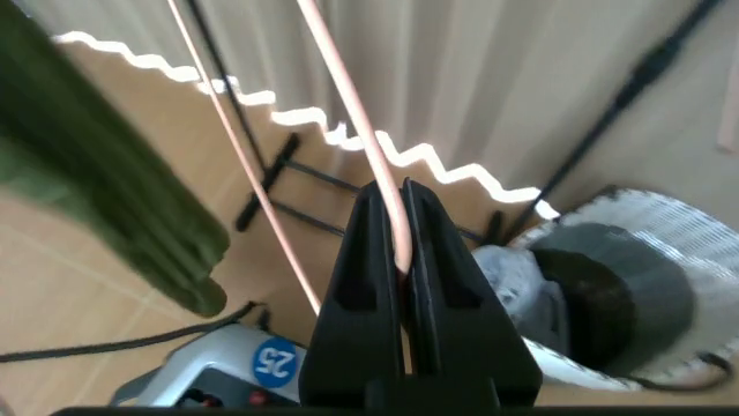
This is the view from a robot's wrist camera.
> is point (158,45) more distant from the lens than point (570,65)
yes
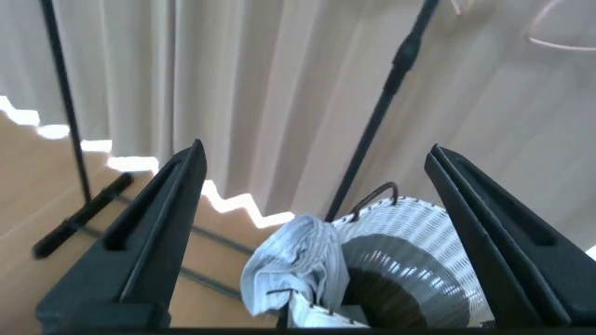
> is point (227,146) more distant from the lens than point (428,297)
yes
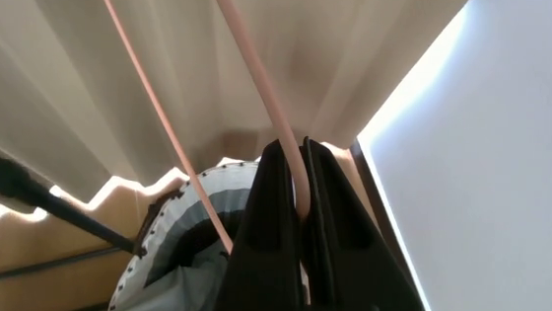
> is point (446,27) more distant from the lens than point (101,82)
yes
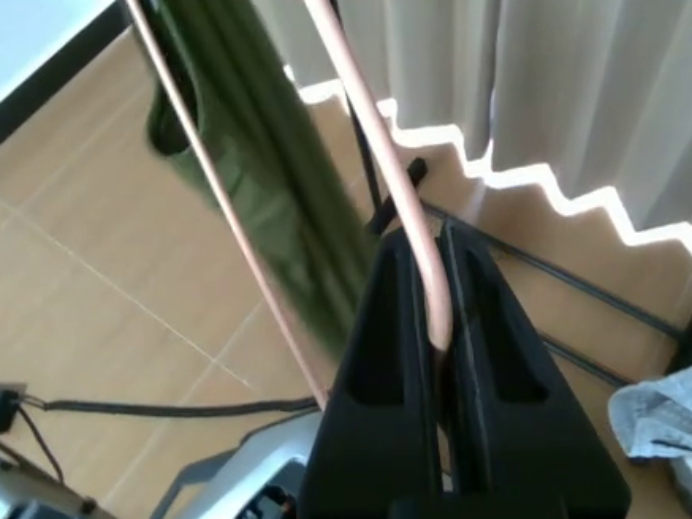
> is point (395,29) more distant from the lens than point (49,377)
no
